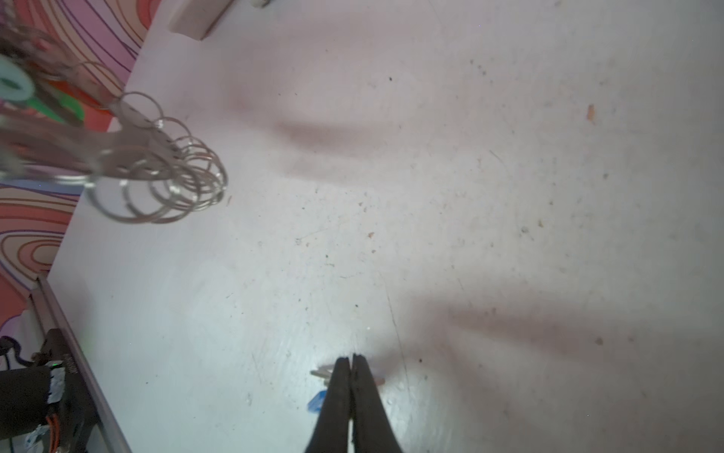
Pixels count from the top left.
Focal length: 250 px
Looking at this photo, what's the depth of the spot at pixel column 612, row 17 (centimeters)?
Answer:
About 11 centimeters
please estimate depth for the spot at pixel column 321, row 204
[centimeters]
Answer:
About 17 centimeters
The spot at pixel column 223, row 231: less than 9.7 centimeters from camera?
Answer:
No
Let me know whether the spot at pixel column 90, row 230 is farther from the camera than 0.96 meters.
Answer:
No
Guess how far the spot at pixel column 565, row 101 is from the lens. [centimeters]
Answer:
About 12 centimeters
